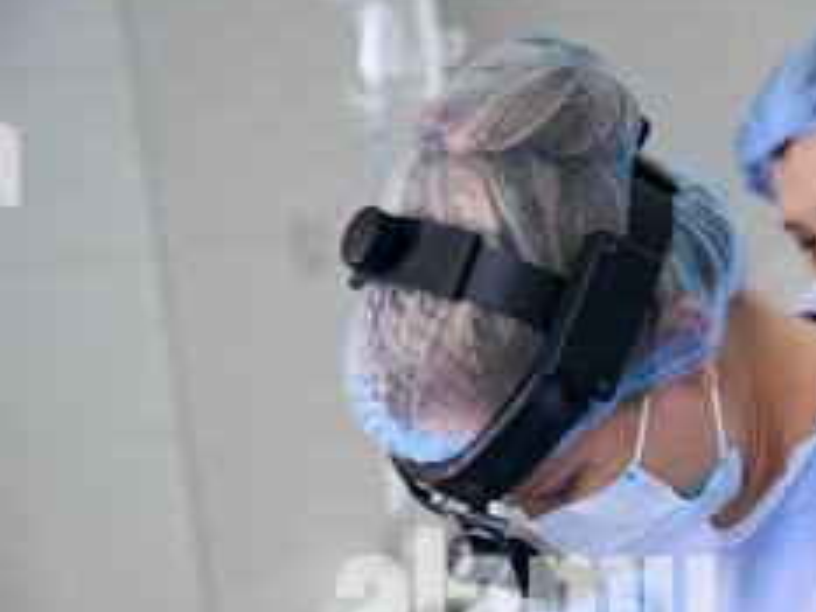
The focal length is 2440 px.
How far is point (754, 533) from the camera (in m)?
1.40
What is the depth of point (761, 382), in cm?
135.9
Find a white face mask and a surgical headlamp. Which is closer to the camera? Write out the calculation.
White face mask: at (642, 505), depth: about 133.0 cm
Surgical headlamp: at (558, 368), depth: about 120.1 cm
Depths: 120.1 < 133.0
Answer: surgical headlamp
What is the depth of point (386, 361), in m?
1.24
